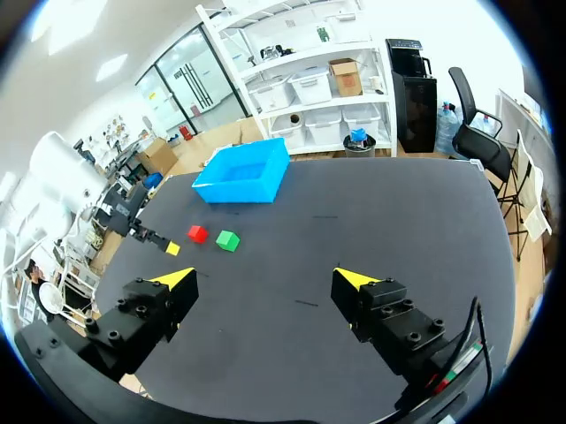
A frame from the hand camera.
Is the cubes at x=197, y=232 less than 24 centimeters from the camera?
no
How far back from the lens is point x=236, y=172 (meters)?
approx. 0.564 meters
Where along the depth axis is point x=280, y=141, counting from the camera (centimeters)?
approx. 44.4 centimeters
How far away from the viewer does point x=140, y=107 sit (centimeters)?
approx. 341.0 centimeters
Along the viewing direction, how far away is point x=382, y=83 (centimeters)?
approx. 102.5 centimeters
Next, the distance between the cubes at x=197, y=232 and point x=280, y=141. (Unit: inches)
approx. 11.6 inches
